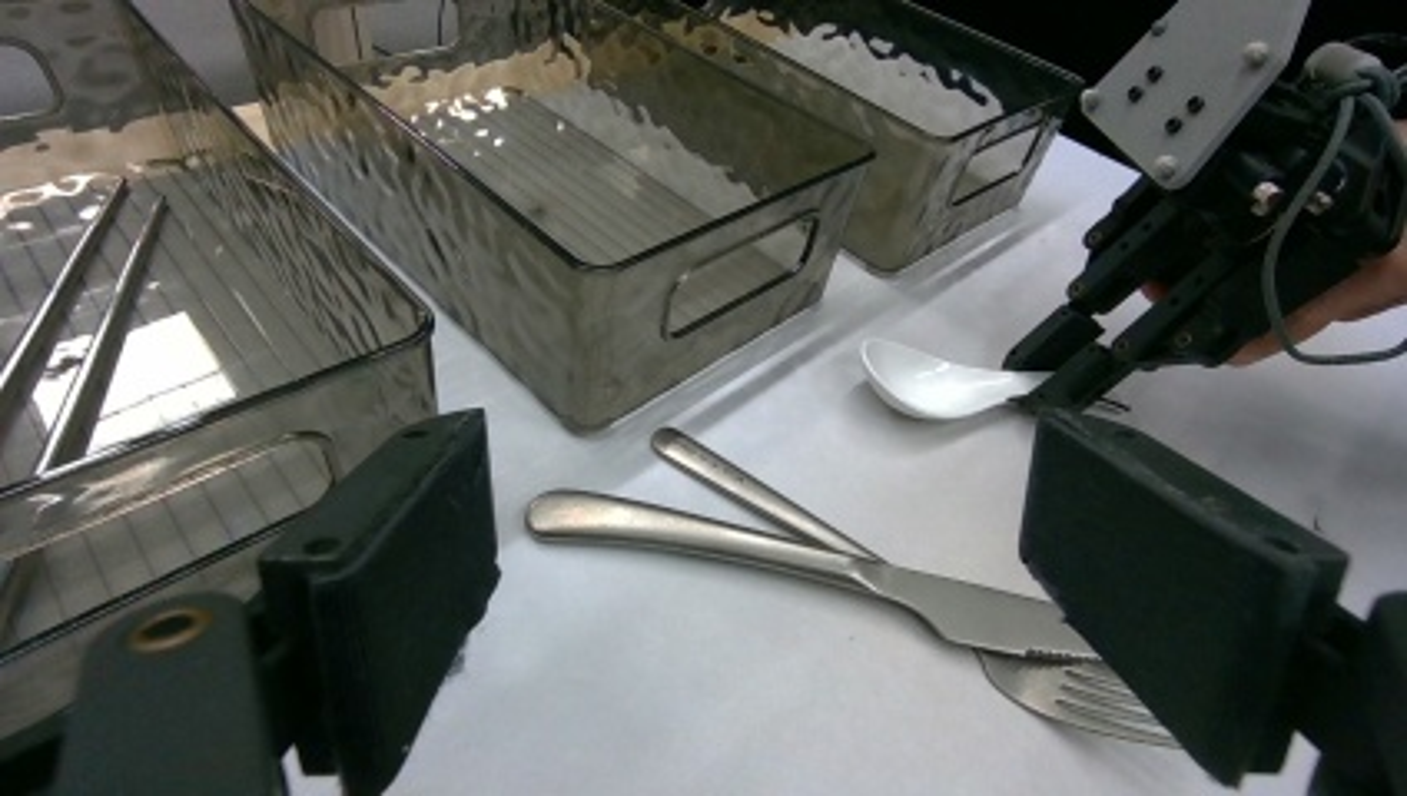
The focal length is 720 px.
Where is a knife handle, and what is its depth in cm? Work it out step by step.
Position in the image: (572, 515)
Edges: (528, 509), (865, 566)
Size in the image = √((865 − 528)² + (566 − 509)²) = 342 px
Physical size ≈ 11.3 cm
Distance from the camera = focal length × physical size / size in the image = 720 × 11.3 / 342 = 23.8 cm
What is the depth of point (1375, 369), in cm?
38.3
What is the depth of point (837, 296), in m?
0.351
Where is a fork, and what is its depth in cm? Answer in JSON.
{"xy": [1076, 694], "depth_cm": 22.2}
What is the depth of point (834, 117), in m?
0.344
